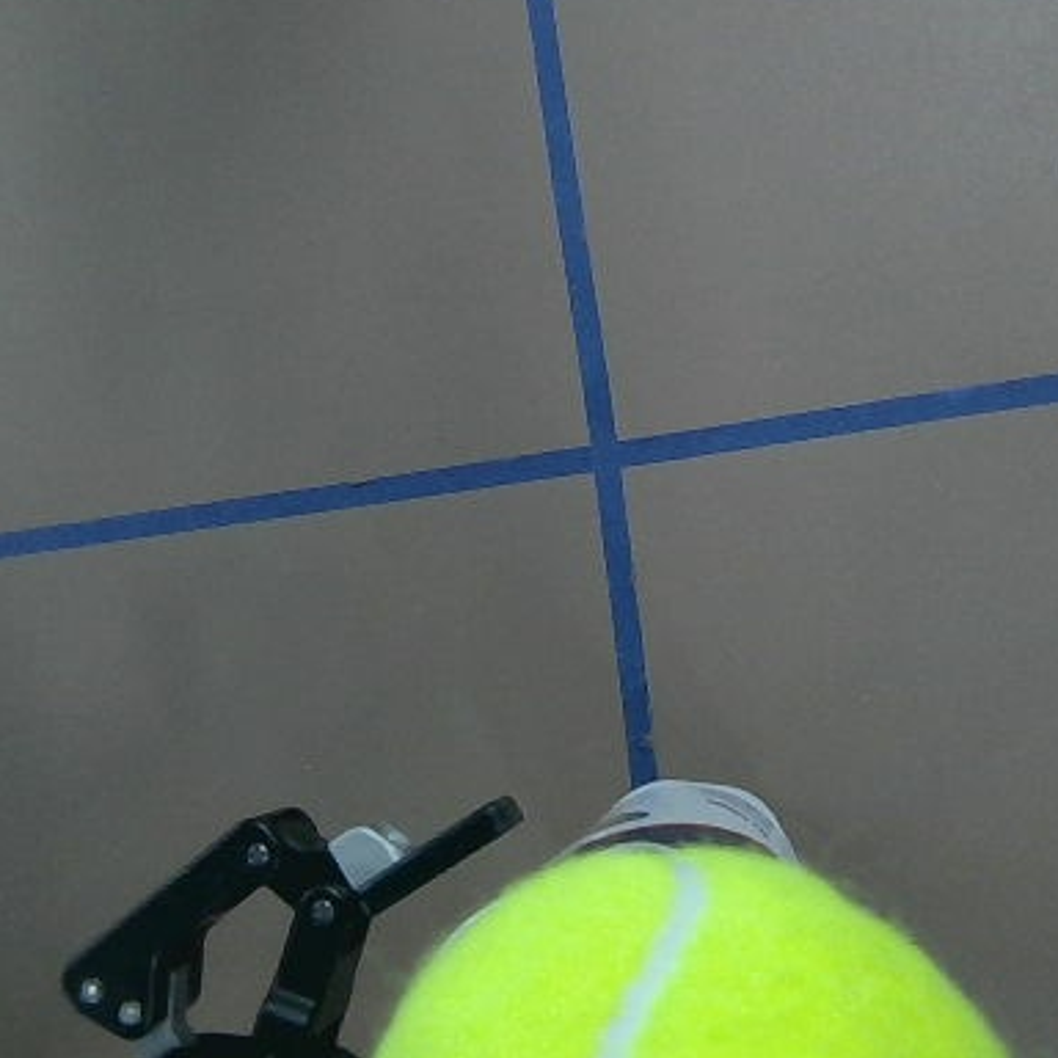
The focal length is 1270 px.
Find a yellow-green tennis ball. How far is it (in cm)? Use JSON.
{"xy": [648, 998], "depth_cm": 12.9}
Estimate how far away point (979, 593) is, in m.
0.437
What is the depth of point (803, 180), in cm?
46.2
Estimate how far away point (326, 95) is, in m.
0.504
